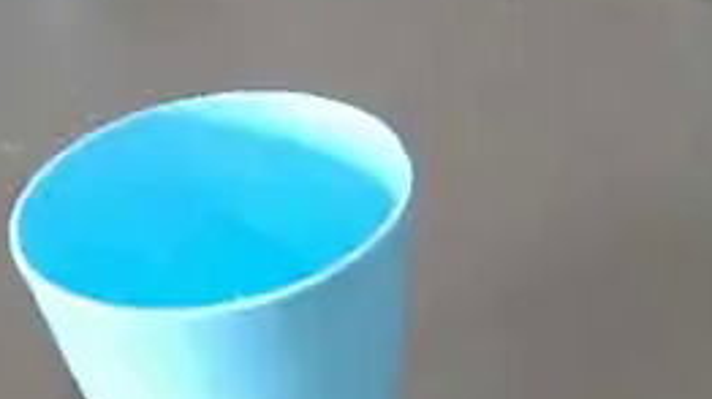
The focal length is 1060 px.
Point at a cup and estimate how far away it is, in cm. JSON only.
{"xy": [221, 327], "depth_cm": 17.6}
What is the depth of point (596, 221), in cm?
31.5
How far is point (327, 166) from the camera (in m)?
0.221
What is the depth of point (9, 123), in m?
0.421
